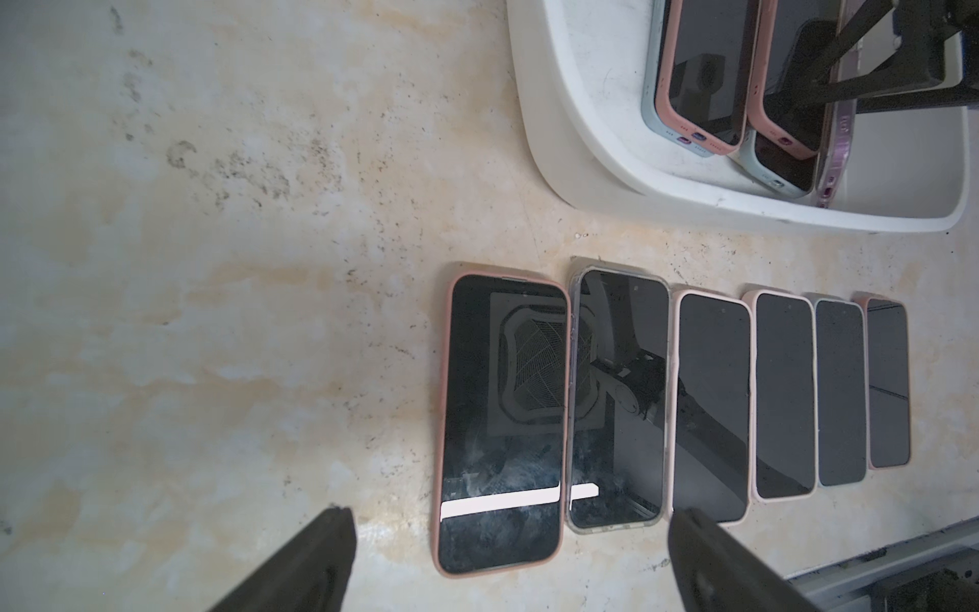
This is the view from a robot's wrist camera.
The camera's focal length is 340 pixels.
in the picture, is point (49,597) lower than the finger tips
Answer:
Yes.
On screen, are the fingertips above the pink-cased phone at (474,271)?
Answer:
No.
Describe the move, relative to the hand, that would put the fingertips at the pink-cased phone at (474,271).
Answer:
Go 13 mm left, 27 mm up and 112 mm forward.
